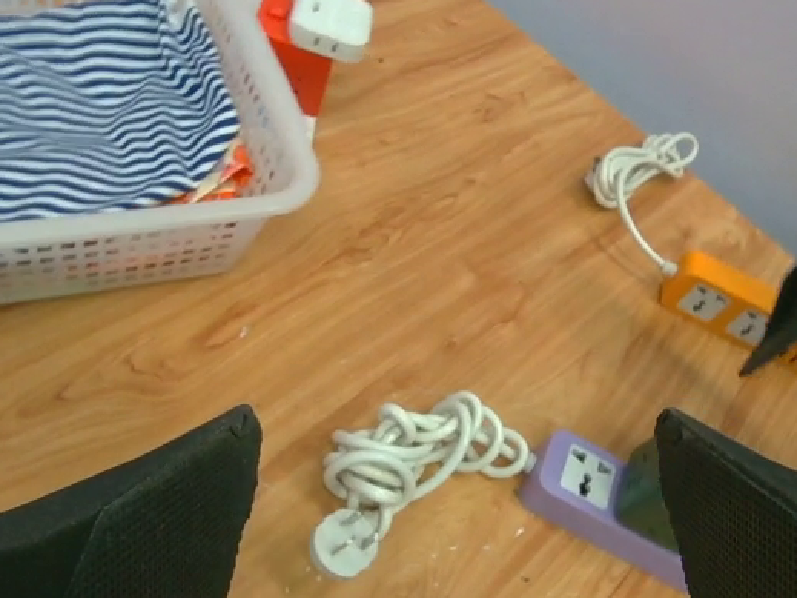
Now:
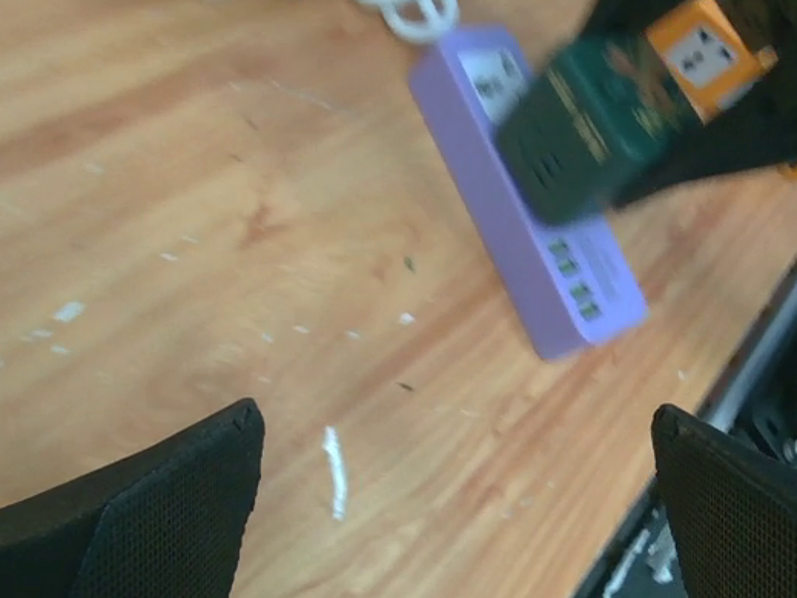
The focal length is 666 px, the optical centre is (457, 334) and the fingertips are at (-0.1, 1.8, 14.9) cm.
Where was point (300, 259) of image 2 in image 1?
[447, 501]
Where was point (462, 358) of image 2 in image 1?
[560, 556]
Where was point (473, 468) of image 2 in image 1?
out of view
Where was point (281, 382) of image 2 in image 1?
[446, 584]
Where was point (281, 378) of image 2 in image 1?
[446, 582]
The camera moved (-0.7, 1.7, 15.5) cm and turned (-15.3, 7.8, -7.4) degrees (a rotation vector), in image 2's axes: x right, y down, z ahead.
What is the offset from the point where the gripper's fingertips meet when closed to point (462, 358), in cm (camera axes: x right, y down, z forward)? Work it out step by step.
Same point in image 1: (560, 556)
Lens distortion: small, but the parallax is too slight for a reliable depth
Depth ≈ 29.2 cm
Right of the camera = (x − centre x) × depth ÷ focal length = (462 − 457) × 29.2 ÷ 666 = 0.2 cm
Down from the camera = (y − centre y) × depth ÷ focal length = (358 − 334) × 29.2 ÷ 666 = 1.1 cm
From the fingertips = (right, down, depth) − fingertips = (0.2, 1.1, 29.2) − (-0.1, 1.8, 14.9) = (0.3, -0.7, 14.3) cm
Between the fingers? no
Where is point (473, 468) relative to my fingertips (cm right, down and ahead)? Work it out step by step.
Same point in image 1: out of view, so can't triangulate
Depth ≈ 27.9 cm
Right of the camera = (x − centre x) × depth ÷ focal length = (473 − 457) × 27.9 ÷ 666 = 0.7 cm
Down from the camera = (y − centre y) × depth ÷ focal length = (468 − 334) × 27.9 ÷ 666 = 5.6 cm
From the fingertips = (right, down, depth) − fingertips = (0.7, 5.6, 27.9) − (-0.1, 1.8, 14.9) = (0.8, 3.8, 13.0) cm
Between the fingers? no
